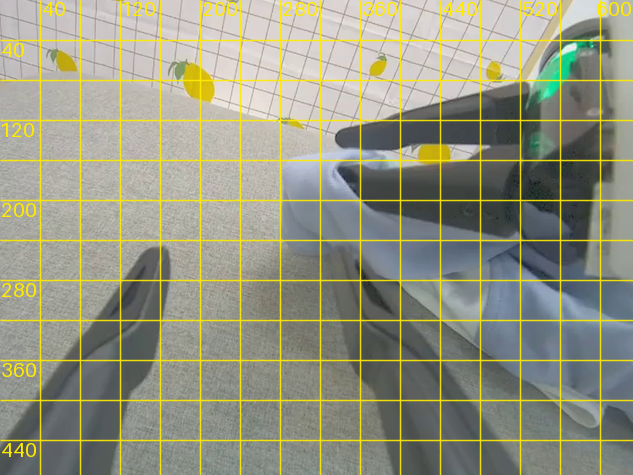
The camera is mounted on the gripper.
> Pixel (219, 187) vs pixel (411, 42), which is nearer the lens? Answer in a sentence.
For pixel (219, 187) versus pixel (411, 42), closer to the camera is pixel (219, 187).
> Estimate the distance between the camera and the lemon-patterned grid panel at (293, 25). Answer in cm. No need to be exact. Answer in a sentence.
The estimated depth of the lemon-patterned grid panel at (293, 25) from the camera is 88 cm.
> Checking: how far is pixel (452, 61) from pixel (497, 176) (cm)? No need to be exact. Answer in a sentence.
Measured point to point, pixel (452, 61) and pixel (497, 176) are 87 cm apart.
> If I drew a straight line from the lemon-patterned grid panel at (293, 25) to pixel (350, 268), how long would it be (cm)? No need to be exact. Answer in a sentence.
As the crow flies, the lemon-patterned grid panel at (293, 25) to pixel (350, 268) is 91 cm.
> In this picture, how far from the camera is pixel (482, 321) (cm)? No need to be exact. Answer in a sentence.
By my estimate, pixel (482, 321) is 26 cm from the camera.
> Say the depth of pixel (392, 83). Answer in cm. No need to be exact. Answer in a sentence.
The camera sees pixel (392, 83) at a depth of 95 cm.
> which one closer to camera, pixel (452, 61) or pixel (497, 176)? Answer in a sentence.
Comparing how far pixel (452, 61) and pixel (497, 176) are from the camera, the nearer is pixel (497, 176).
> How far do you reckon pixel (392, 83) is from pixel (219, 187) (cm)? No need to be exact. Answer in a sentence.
distance from pixel (392, 83) to pixel (219, 187) is roughly 74 cm
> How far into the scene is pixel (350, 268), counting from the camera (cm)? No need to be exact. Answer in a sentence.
Measured from the camera, pixel (350, 268) is 10 cm away.
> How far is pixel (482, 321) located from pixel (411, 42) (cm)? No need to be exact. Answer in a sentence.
The estimated distance from pixel (411, 42) to pixel (482, 321) is 80 cm.
